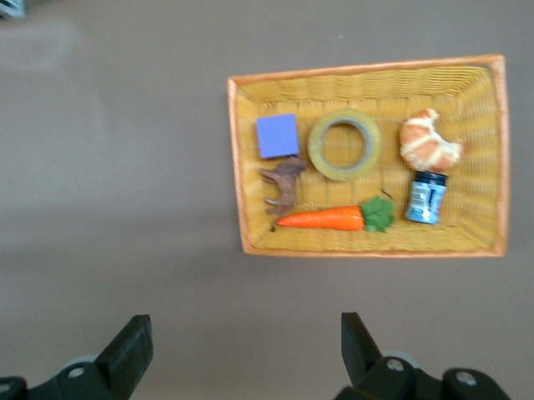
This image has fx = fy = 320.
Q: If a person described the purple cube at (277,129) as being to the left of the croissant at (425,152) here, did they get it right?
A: yes
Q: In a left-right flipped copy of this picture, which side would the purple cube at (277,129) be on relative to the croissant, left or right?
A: right
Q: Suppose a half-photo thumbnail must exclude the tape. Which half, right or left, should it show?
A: left
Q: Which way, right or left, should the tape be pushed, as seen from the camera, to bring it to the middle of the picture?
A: left
